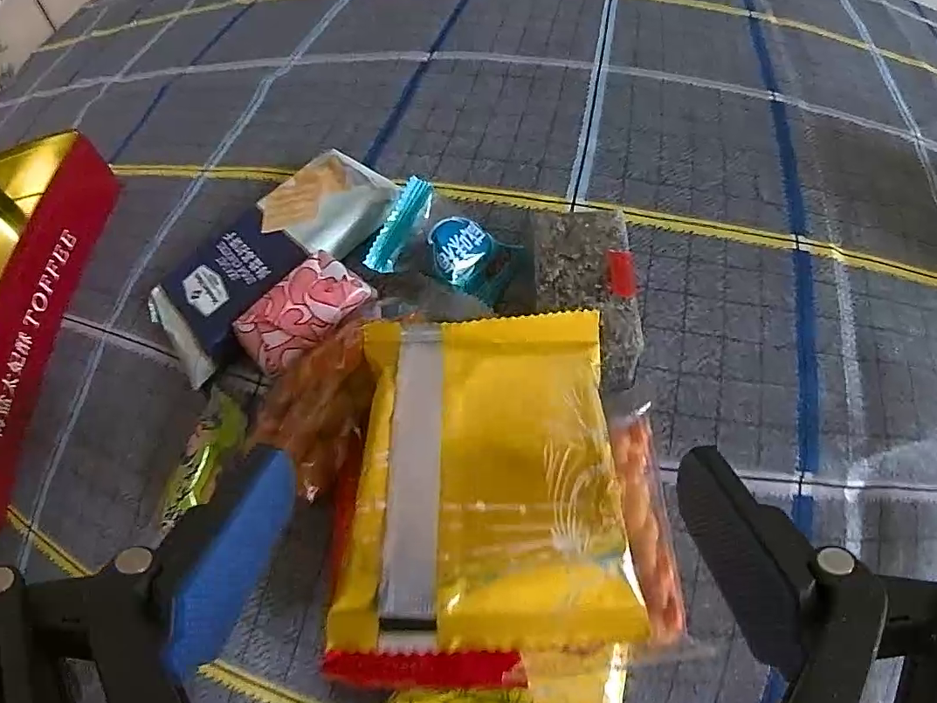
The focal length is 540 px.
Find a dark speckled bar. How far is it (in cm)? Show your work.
Location: (586, 288)
Edges: (536, 310), (638, 299)
Size in the image = sqrt((638 - 536)^2 + (310 - 299)^2) = 103 px
Actual size: about 3.5 cm
Distance from the camera = focal length * actual size / size in the image = 540 * 3.5 / 103 = 18.3 cm
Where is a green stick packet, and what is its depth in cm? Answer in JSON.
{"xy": [202, 463], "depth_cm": 16.7}
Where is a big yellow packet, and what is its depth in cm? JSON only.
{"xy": [494, 472], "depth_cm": 12.4}
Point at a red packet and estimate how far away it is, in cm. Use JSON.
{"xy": [420, 664], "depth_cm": 12.2}
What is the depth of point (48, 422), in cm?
19.8
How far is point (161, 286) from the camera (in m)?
0.21
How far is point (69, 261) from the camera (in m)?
0.24
